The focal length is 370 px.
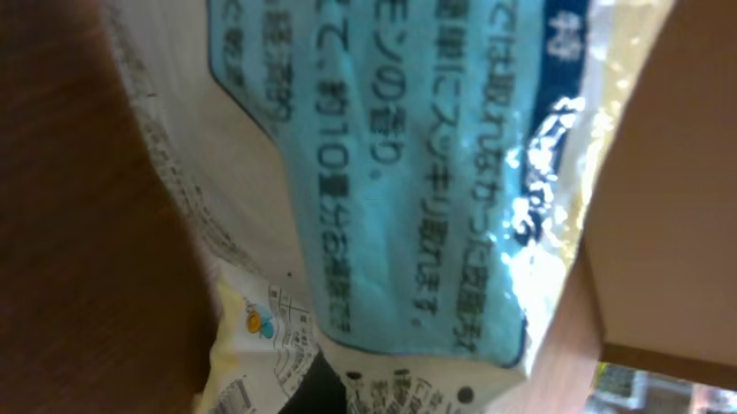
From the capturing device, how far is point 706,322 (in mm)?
453

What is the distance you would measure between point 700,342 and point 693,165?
0.275m

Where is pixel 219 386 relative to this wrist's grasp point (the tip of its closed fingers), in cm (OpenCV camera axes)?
(-6.0, 4.1, 6.0)

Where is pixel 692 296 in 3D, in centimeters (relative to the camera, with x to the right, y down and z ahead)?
(39.0, 10.8, 44.1)

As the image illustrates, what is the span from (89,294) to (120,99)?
2.82 inches

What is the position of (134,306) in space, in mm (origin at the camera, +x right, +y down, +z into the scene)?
(-87, 38, 139)

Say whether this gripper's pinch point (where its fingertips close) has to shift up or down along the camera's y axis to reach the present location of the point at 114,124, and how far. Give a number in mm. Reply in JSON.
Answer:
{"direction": "up", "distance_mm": 65}

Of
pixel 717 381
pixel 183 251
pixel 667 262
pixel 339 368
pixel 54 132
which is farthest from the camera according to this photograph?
pixel 717 381

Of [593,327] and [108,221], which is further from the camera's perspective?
[593,327]

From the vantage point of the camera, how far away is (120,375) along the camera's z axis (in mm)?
135

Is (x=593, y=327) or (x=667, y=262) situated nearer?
(x=667, y=262)

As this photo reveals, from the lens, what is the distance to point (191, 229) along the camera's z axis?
0.155 m

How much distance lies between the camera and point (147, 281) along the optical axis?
0.468ft

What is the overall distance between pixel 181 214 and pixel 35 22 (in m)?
0.078

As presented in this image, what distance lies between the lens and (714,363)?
0.484 metres

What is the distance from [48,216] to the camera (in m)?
0.123

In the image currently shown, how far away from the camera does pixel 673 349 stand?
51.0 cm

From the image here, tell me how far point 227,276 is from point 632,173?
16.44 inches

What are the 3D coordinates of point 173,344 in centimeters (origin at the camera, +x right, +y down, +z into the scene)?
(-7.7, 5.6, 14.8)

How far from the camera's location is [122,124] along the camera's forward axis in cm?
13.8

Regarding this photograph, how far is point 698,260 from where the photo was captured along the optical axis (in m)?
0.409

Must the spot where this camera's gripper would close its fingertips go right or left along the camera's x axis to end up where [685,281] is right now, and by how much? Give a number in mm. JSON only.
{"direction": "right", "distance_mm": 376}

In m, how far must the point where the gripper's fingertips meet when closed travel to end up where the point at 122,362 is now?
0.101

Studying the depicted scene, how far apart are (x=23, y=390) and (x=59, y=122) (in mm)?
87

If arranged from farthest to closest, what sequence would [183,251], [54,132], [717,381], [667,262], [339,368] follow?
[717,381] → [667,262] → [183,251] → [54,132] → [339,368]
